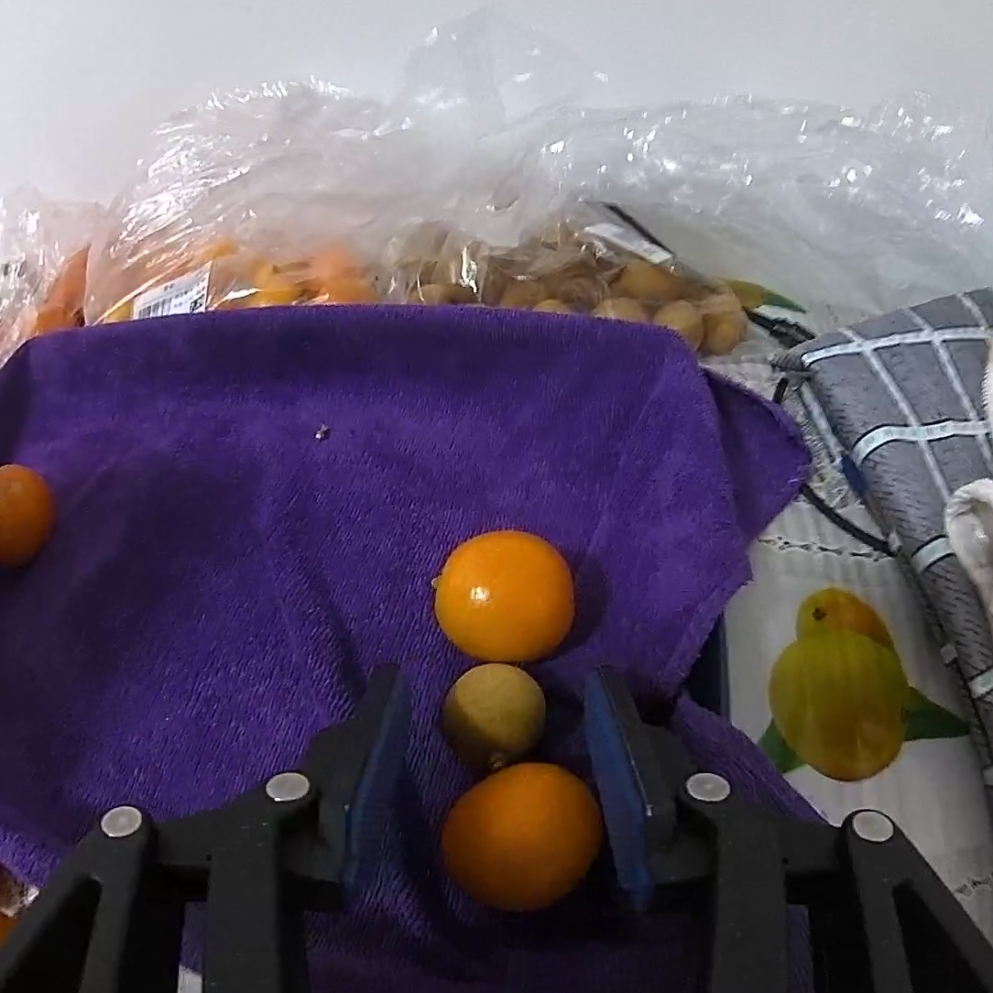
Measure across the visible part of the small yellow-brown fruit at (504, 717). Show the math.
Real size ≈ 2.3 cm
Edge pixels: (442, 717), (545, 717)
Apparent size = 545 - 442 = 103 px
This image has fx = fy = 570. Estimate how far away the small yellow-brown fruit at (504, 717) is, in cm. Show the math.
Depth = focal length × real size / apparent size = 570 × 2.3 / 103 = 12.7 cm
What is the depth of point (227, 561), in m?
0.166
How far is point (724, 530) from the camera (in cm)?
13.1
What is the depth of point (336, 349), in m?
0.200
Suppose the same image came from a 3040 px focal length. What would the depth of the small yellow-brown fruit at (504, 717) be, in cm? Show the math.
Depth = focal length × real size / apparent size = 3040 × 2.3 / 103 = 67.9 cm
